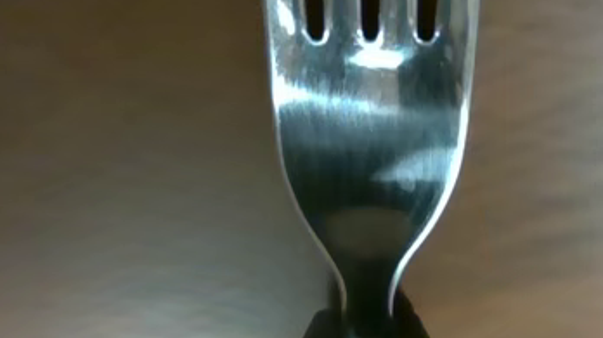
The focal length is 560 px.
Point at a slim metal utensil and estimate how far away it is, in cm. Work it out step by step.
Position in the image: (369, 92)
Endpoints: (278, 133), (465, 133)
Span in the image = 465 − 278 = 187 px
Real span ≈ 2.5 cm
Depth = focal length × real span / span in the image = 560 × 2.5 / 187 = 7.5 cm
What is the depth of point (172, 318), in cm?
10.2
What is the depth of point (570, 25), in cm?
7.1
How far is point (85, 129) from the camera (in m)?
0.087
